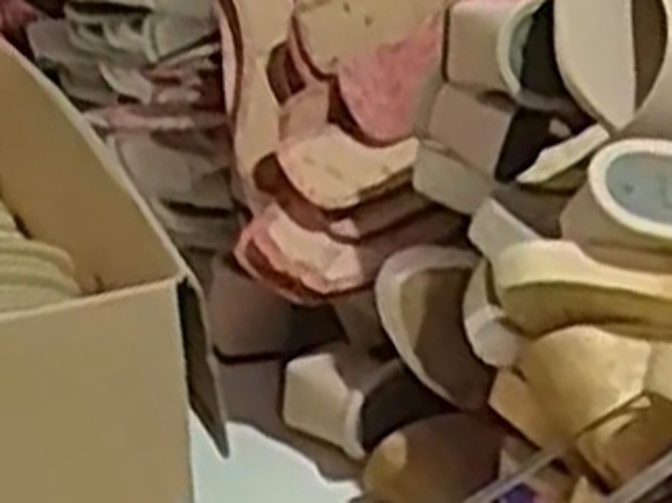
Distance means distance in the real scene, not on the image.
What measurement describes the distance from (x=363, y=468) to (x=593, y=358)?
0.656ft

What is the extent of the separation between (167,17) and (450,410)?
36.6 cm

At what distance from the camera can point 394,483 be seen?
35.19 inches

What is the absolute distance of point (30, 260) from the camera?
2.817ft

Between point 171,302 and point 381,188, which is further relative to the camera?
point 381,188

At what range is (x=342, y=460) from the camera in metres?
0.913

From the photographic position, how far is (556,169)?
901mm

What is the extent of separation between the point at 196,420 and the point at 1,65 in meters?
0.285

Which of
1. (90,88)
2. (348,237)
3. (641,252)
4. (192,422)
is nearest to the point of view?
(641,252)

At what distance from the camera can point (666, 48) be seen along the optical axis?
0.739 meters

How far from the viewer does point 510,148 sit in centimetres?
81.1

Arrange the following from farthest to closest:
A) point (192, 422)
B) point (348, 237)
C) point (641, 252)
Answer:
point (348, 237)
point (192, 422)
point (641, 252)

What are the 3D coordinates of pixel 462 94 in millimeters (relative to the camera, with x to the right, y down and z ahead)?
(66, -82, 814)

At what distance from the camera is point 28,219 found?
3.230ft

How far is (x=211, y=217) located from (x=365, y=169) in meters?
0.205

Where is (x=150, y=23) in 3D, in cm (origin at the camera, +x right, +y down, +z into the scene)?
(-13.1, -16.1, 109.7)

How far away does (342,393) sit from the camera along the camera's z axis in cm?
90.0

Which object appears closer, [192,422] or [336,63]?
[192,422]

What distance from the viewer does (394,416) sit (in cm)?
91.3

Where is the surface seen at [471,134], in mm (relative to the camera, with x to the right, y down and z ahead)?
(72, -63, 840)

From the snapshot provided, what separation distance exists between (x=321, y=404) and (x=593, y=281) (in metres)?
0.226

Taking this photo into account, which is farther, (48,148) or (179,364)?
(48,148)

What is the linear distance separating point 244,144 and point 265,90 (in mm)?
38
